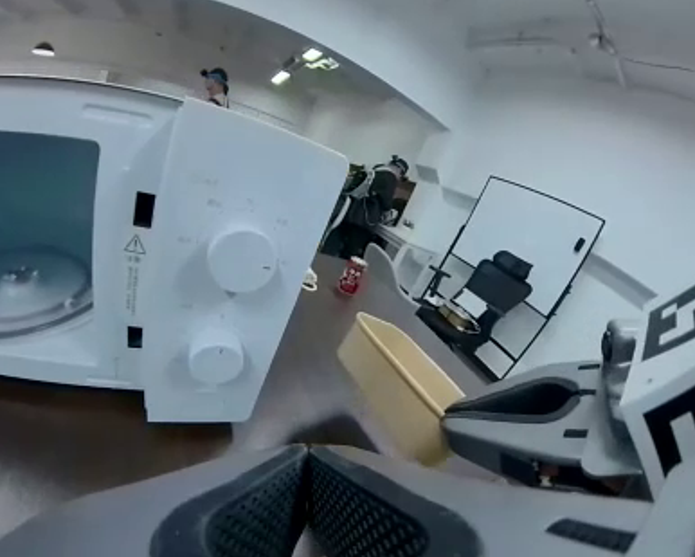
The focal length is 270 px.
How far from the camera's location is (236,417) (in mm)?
222

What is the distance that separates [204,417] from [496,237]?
283.2 cm

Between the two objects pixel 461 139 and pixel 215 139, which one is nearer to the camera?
pixel 215 139

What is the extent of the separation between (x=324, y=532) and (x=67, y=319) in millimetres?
290

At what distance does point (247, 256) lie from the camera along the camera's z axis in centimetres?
13.7

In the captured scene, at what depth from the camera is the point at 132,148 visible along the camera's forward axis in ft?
0.39

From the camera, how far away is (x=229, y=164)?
4.96 inches

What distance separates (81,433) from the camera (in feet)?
0.46

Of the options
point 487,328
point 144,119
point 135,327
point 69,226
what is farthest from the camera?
point 487,328

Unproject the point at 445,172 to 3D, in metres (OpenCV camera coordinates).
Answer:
(1.188, -1.279, 3.195)

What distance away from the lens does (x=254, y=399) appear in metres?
0.22

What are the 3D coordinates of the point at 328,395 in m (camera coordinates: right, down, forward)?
(-0.022, 0.155, 0.338)

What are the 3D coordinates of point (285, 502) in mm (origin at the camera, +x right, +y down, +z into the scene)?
(-20, 79, 76)

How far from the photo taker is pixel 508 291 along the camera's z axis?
208.4cm

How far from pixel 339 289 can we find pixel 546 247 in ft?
7.39

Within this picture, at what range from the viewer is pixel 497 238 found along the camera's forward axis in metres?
2.50

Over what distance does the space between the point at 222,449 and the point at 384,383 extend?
0.17 m

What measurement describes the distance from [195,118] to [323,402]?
322mm

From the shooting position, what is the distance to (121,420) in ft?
0.57

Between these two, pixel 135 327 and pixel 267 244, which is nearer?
pixel 267 244

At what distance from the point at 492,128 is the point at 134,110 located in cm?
354.0

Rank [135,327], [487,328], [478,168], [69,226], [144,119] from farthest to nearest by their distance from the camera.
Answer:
1. [478,168]
2. [487,328]
3. [69,226]
4. [135,327]
5. [144,119]

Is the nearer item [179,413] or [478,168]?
[179,413]
